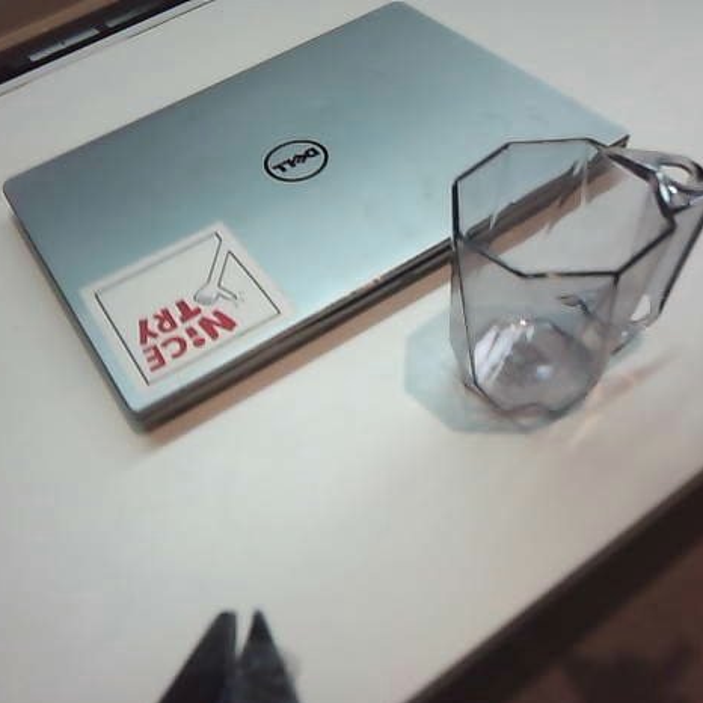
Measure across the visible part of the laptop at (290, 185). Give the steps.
Real span ≈ 32.0 cm
Opposite edges: (70, 309), (507, 64)
Span in the image = √((507 - 70)² + (309 - 64)²) = 501 px
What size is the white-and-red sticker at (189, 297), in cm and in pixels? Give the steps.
Real span ≈ 8.5 cm
Opposite edges: (116, 338), (255, 262)
Span in the image = √((255 - 116)² + (338 - 262)²) = 158 px
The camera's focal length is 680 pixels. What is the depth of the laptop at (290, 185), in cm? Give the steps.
Depth = focal length × real span / span in the image = 680 × 32.0 / 501 = 43.4 cm
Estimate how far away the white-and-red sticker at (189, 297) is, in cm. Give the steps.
Depth = focal length × real span / span in the image = 680 × 8.5 / 158 = 36.6 cm
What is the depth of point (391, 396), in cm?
33.6
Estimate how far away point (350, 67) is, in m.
0.478
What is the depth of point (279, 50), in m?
0.543
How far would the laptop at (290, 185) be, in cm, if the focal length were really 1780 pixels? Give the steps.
Depth = focal length × real span / span in the image = 1780 × 32.0 / 501 = 113.7 cm
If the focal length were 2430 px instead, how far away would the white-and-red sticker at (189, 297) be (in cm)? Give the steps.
Depth = focal length × real span / span in the image = 2430 × 8.5 / 158 = 130.7 cm
